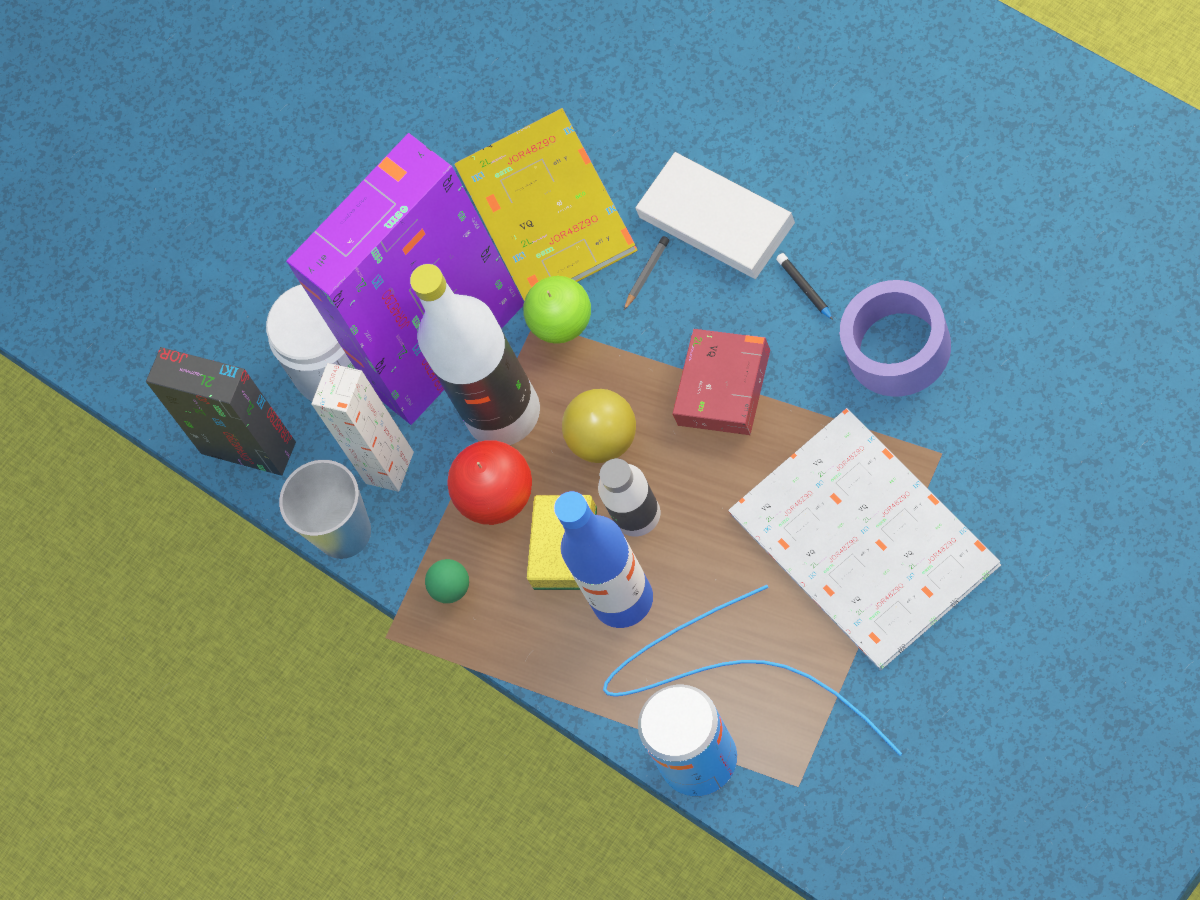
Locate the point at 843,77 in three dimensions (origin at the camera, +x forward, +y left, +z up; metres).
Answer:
(3.859, -0.244, 0.374)

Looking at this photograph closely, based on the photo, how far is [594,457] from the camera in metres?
3.702

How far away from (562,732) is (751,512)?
0.909 feet

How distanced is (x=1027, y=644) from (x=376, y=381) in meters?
0.684

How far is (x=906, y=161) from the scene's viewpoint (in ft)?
12.487

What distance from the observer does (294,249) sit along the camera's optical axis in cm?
391.4

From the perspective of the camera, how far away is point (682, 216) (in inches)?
149.89

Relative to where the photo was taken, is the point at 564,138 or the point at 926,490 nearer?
the point at 926,490

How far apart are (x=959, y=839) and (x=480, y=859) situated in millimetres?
900

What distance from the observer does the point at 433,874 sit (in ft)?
14.068

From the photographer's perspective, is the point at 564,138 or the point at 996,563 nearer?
the point at 996,563

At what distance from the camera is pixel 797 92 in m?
3.863

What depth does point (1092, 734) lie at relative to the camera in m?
3.530

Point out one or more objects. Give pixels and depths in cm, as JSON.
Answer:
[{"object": "box", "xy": [715, 215], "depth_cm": 380.0}]

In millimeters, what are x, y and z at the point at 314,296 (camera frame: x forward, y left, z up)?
(3605, 268, 144)

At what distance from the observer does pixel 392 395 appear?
147.24 inches

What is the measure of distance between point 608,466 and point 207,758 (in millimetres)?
961
